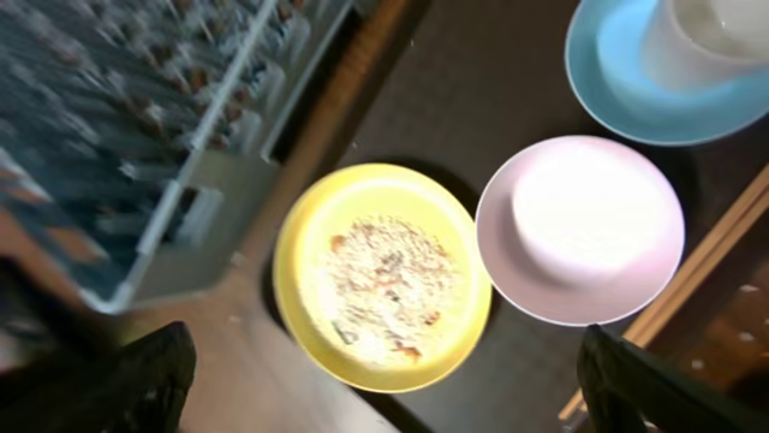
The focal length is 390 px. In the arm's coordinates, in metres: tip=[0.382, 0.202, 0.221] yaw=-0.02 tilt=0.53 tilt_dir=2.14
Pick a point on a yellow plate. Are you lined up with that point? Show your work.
Yellow plate: at (369, 188)
Spot straight below the gripper: (470, 261)
Offset right in the picture ≈ -0.084 m
Offset up in the picture ≈ 0.058 m
Picture right, in the arm's axes = (cos(yaw), sin(yaw)) = (cos(-0.02), sin(-0.02)) = (1.000, -0.020)
Picture up, in the arm's axes = (-sin(yaw), cos(yaw)) = (0.020, 1.000)
Move = offset right × picture right + offset up × picture up = -0.084 × (1.000, -0.020) + 0.058 × (0.020, 1.000) = (-0.083, 0.060) m
Goal = tip + move = (0.382, 0.202) + (-0.083, 0.060) = (0.299, 0.262) m
Length of the move = √((-0.083)² + 0.060²) = 0.102 m
Lined up (within 0.02 m)? 0.102 ≥ 0.02, so no
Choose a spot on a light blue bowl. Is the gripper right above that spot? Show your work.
Light blue bowl: at (663, 118)
Spot straight below the gripper: (470, 261)
Offset right in the picture ≈ 0.127 m
Offset up in the picture ≈ 0.100 m
Picture right, in the arm's axes = (cos(yaw), sin(yaw)) = (cos(-0.02), sin(-0.02)) = (1.000, -0.020)
Picture up, in the arm's axes = (-sin(yaw), cos(yaw)) = (0.020, 1.000)
Move = offset right × picture right + offset up × picture up = 0.127 × (1.000, -0.020) + 0.100 × (0.020, 1.000) = (0.129, 0.097) m
Goal = tip + move = (0.382, 0.202) + (0.129, 0.097) = (0.511, 0.299) m
Length of the move = √(0.129² + 0.097²) = 0.161 m
Lined up (within 0.02 m)? 0.161 ≥ 0.02, so no
